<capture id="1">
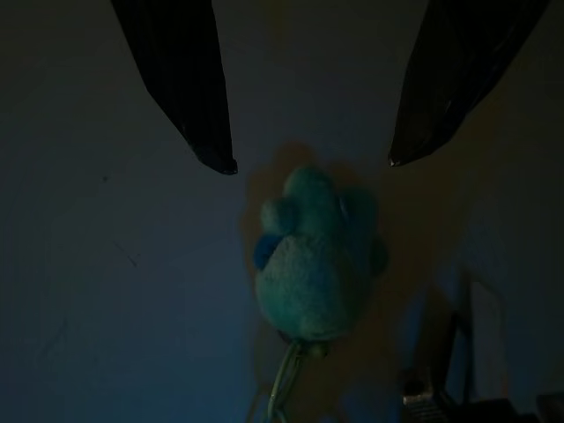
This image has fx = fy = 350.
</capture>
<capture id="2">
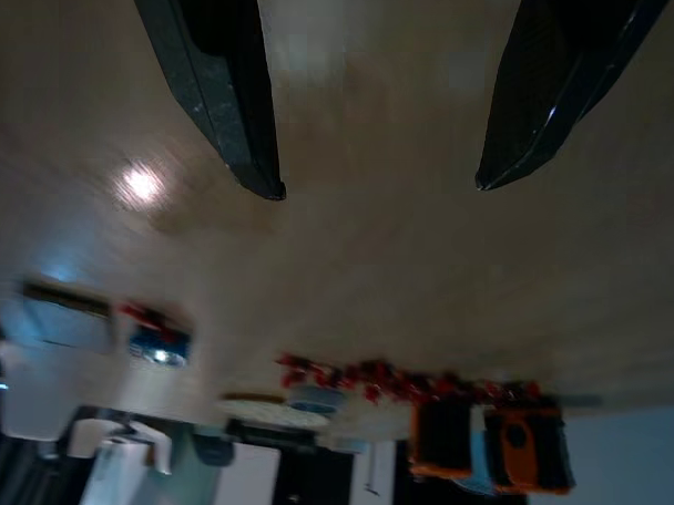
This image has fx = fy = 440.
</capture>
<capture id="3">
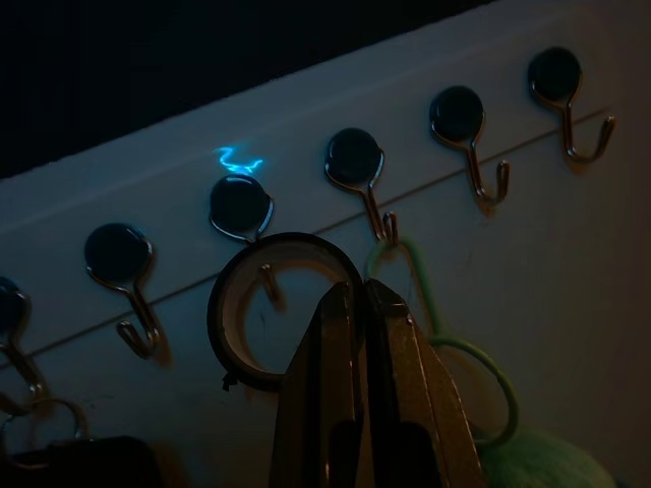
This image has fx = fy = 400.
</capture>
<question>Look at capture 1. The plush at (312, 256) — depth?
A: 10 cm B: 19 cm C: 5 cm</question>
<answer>B</answer>
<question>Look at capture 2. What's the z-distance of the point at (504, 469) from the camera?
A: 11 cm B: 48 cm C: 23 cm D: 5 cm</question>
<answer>B</answer>
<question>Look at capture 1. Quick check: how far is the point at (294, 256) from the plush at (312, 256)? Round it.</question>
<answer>1 cm</answer>
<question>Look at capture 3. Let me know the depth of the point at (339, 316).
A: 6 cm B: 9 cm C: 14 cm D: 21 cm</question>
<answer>B</answer>
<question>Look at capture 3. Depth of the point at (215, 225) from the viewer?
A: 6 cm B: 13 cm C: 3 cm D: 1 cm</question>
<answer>B</answer>
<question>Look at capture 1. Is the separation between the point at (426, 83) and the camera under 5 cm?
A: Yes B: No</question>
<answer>B</answer>
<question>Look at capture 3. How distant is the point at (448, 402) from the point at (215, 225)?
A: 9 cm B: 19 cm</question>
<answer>A</answer>
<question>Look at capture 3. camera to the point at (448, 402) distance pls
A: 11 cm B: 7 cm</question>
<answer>B</answer>
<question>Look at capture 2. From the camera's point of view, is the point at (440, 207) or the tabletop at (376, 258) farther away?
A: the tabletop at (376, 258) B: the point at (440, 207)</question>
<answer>A</answer>
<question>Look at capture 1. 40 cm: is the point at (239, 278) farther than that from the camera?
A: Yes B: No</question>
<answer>B</answer>
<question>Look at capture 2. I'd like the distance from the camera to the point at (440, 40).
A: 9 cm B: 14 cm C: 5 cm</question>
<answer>B</answer>
